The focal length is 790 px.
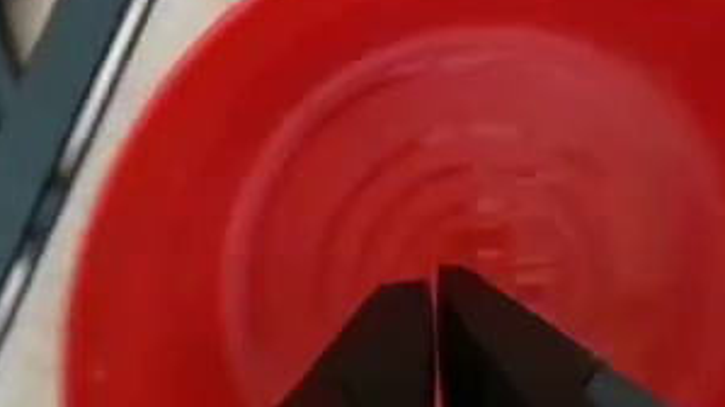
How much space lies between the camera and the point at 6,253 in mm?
120

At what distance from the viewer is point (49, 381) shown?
0.155 metres

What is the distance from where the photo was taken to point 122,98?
0.151 meters

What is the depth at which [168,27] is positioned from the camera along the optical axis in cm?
15.0

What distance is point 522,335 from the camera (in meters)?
0.083

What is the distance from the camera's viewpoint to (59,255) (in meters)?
0.152
